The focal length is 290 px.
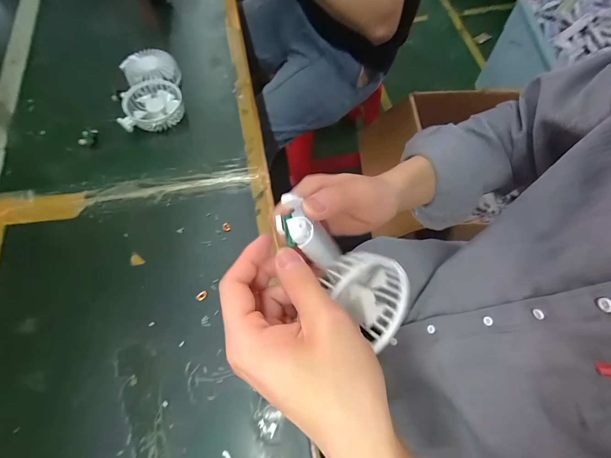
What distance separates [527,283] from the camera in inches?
12.13

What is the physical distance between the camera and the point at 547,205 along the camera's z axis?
0.962 feet

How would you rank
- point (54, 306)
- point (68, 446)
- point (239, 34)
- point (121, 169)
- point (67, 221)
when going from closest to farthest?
point (68, 446) < point (54, 306) < point (67, 221) < point (121, 169) < point (239, 34)

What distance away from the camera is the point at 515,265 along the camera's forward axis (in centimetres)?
32.3

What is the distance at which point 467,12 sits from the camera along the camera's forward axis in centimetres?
176.7

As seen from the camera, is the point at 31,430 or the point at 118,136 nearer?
the point at 31,430

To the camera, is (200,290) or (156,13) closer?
(200,290)

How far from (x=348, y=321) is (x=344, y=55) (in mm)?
775

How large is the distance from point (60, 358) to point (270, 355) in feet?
1.137

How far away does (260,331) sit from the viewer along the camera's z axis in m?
0.159

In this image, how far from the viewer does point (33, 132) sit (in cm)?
47.8

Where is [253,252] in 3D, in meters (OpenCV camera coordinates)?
(-0.034, 0.015, 0.190)

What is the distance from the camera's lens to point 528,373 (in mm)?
318

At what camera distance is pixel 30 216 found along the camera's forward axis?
0.416 metres

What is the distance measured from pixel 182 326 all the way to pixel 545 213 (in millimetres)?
428

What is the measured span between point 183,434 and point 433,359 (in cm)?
31.2

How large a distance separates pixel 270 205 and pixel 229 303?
0.955ft

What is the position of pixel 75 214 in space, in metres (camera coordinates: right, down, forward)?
(-0.332, -0.021, 0.424)

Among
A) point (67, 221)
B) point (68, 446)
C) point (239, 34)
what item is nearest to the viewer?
point (68, 446)

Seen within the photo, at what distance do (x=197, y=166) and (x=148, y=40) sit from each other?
0.349 meters

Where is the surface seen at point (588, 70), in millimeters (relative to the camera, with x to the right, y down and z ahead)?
(270, -151, 279)

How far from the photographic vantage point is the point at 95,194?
436 millimetres

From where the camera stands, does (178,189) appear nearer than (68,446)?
No
